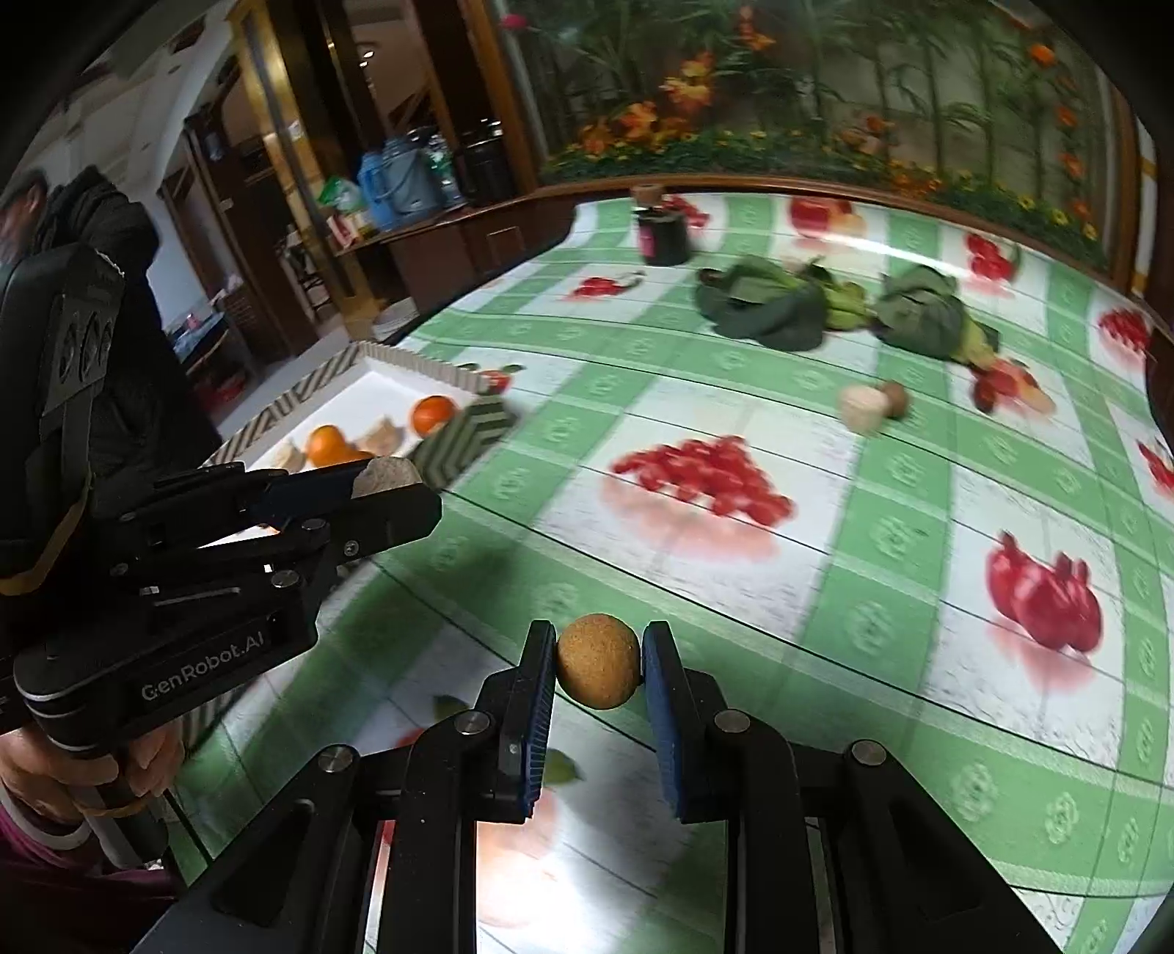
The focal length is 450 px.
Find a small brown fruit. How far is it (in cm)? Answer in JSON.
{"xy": [596, 654], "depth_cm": 11.0}
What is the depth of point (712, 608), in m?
0.177
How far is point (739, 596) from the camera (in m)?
0.178
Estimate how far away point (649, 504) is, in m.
0.219
